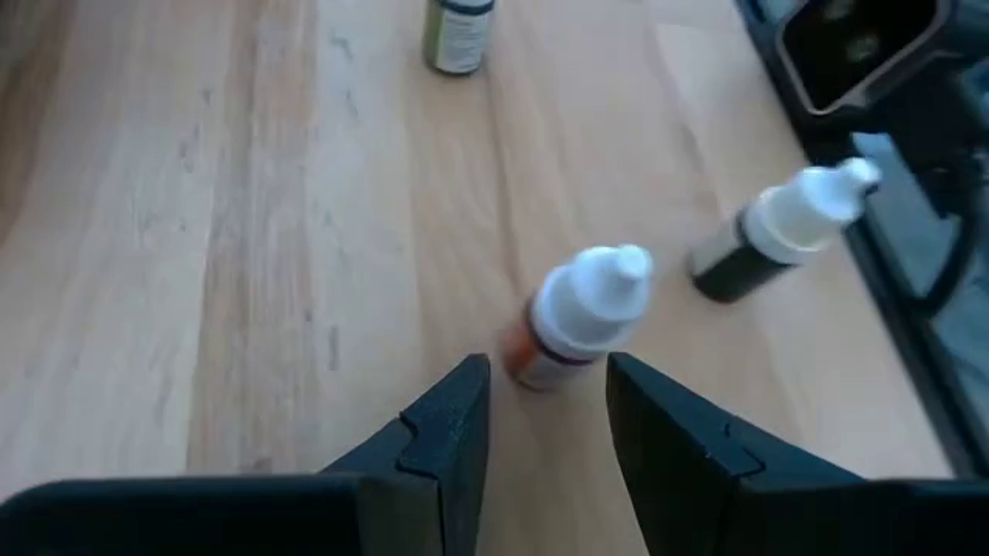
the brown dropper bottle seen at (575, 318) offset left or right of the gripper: Right 0.003 m.
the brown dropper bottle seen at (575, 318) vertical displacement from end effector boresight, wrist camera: Up 0.020 m.
